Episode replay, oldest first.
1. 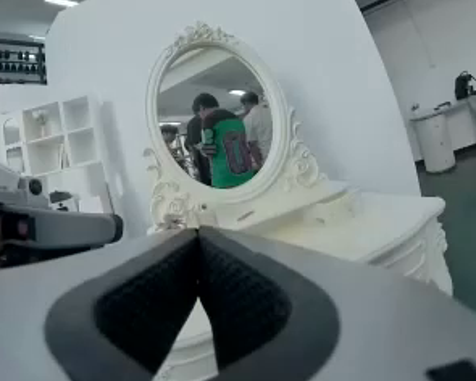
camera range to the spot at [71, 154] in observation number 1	6.3 feet
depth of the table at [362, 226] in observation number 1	2.4 feet
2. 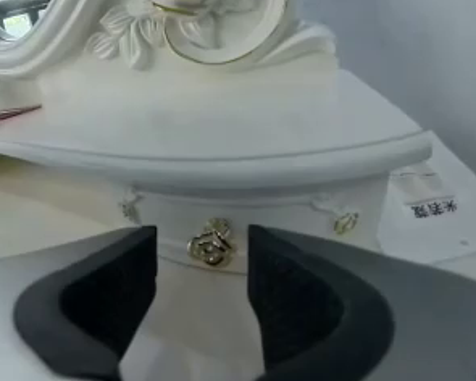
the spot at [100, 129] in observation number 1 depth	6.5 feet
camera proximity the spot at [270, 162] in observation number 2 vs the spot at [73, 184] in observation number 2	the spot at [270, 162] in observation number 2
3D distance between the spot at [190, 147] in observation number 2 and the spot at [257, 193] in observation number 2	0.1 feet
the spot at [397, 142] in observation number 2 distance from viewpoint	0.3 feet
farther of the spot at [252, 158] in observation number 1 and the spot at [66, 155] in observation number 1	the spot at [66, 155] in observation number 1
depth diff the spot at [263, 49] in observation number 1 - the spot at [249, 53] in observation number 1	0.9 feet
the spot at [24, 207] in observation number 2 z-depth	0.7 feet
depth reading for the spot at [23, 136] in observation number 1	5.4 feet
